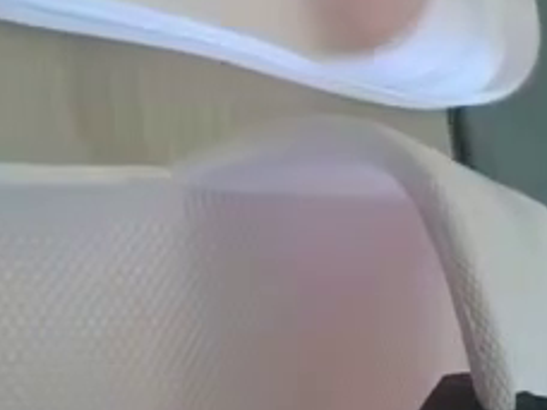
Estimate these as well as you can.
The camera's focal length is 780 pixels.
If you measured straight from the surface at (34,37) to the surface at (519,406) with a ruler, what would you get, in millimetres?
330mm
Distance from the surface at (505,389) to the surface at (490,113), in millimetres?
2079mm
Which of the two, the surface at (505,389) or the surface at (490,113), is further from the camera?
The surface at (490,113)
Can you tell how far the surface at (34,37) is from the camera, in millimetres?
375mm
